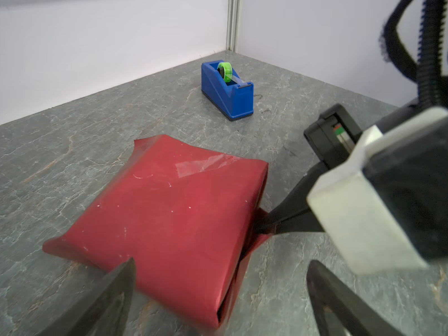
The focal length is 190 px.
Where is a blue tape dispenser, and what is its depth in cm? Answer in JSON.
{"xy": [228, 90], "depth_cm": 39.8}
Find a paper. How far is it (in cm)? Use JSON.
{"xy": [172, 209], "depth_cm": 16.4}
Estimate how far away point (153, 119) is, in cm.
40.6
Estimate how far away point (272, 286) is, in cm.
20.3
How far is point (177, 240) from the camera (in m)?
0.143
